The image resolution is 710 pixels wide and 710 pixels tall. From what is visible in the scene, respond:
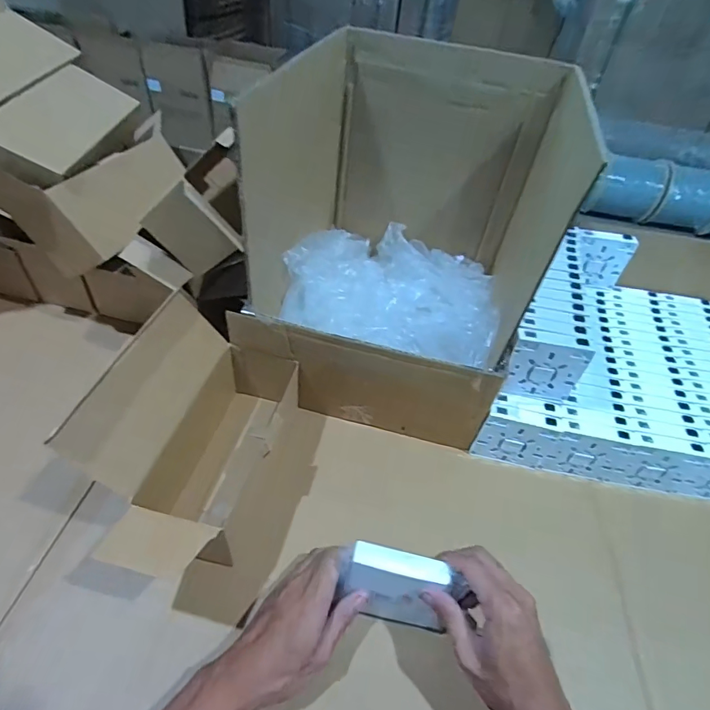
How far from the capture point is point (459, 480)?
0.56 m

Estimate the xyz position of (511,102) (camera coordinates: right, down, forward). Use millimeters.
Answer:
(201, -323, 569)

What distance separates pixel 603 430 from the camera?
526mm

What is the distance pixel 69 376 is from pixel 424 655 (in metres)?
0.53

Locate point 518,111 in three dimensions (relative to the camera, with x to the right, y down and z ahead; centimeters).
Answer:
(21.1, -31.4, 57.3)

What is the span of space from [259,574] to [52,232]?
1.571 feet

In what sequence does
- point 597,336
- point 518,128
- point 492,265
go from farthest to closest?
point 492,265, point 597,336, point 518,128

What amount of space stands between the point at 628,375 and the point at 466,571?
37.7cm

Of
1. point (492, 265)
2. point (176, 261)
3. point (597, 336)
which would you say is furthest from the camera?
point (492, 265)

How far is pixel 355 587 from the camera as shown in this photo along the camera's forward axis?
1.362 feet

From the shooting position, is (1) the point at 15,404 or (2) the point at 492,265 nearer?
(1) the point at 15,404

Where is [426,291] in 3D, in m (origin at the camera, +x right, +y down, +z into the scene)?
(0.102, -0.091, 0.637)

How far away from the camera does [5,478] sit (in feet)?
1.60

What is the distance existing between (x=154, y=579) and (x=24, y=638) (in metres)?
0.11

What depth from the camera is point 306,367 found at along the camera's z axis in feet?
1.80

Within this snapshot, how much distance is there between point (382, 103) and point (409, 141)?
0.206 feet

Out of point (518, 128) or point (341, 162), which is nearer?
point (518, 128)

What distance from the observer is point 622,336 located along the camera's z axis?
0.65 m

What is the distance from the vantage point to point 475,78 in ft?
1.86

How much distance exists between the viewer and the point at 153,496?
471 mm

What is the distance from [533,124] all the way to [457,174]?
0.377 feet

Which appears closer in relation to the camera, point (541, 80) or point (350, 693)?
point (350, 693)

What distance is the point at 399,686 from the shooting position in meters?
0.40
